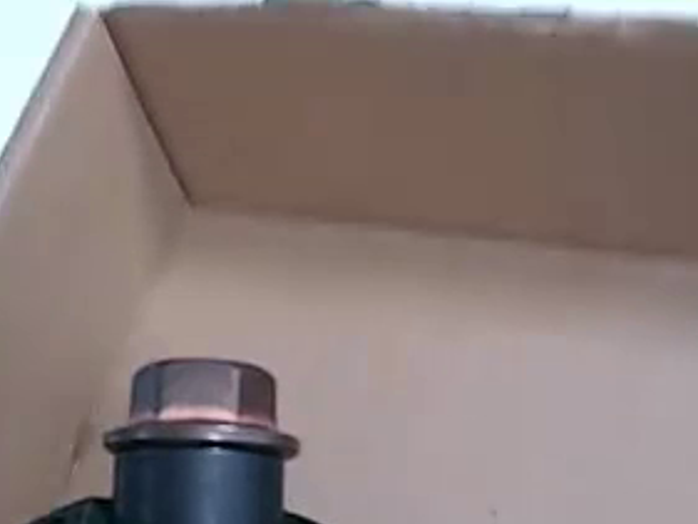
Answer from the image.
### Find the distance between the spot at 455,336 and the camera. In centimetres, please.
Approximately 21.0 cm

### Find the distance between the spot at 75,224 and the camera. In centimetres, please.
Approximately 20.0 cm

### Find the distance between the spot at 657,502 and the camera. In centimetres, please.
Approximately 18.4 cm

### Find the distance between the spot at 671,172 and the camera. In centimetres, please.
Approximately 19.1 cm

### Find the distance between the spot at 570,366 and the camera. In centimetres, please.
Approximately 20.2 cm

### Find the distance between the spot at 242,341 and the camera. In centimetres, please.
Approximately 21.6 cm

